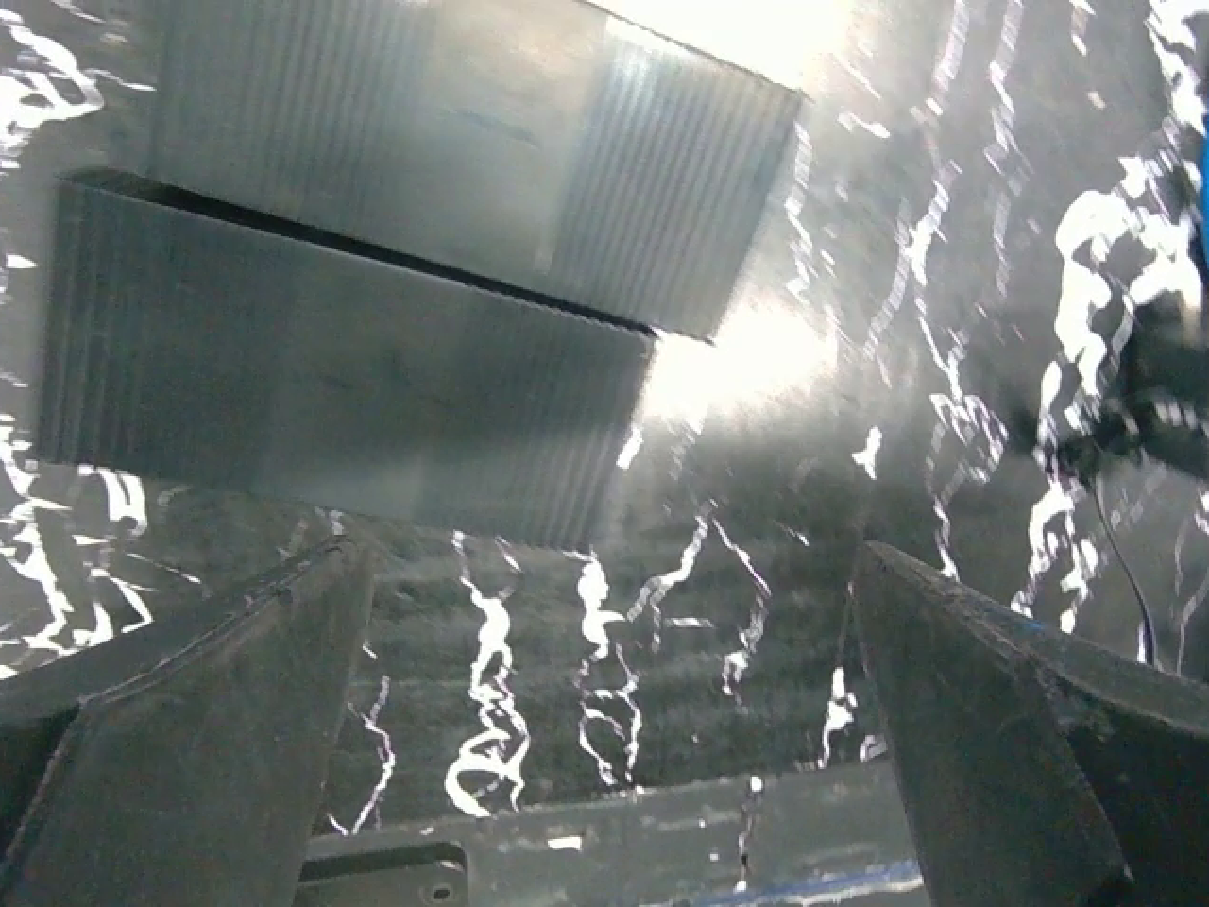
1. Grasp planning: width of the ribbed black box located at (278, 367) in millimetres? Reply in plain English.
I'd put it at 65 millimeters.
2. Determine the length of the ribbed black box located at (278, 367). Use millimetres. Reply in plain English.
135 millimeters.
